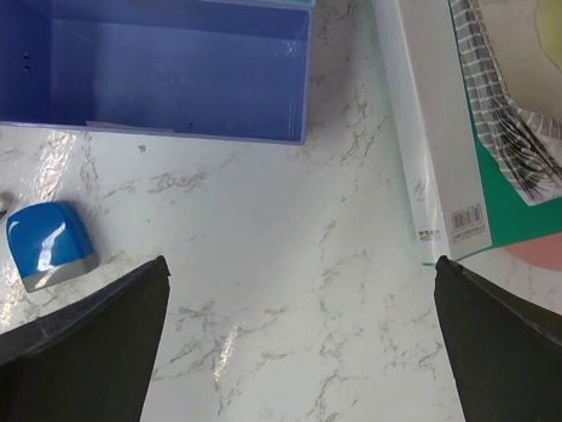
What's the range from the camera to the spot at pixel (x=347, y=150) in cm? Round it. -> ~33 centimeters.
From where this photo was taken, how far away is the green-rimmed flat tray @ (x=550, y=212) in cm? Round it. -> ~31 centimeters.
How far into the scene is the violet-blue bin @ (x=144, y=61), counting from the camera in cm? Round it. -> ~32 centimeters.
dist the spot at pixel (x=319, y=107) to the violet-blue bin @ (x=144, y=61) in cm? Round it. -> ~12 centimeters.
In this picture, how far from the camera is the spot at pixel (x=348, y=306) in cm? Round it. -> ~35 centimeters.
